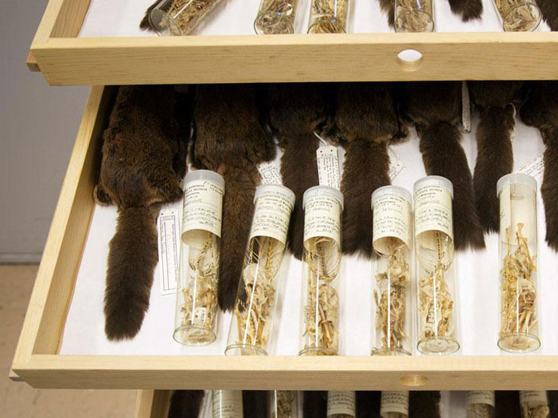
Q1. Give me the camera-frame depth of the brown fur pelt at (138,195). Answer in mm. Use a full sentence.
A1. The brown fur pelt at (138,195) is at a depth of 867 millimetres.

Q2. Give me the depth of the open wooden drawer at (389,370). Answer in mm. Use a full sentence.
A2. The open wooden drawer at (389,370) is at a depth of 743 millimetres.

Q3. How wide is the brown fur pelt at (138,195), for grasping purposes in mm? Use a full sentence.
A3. The real-world width of the brown fur pelt at (138,195) is close to 66 millimetres.

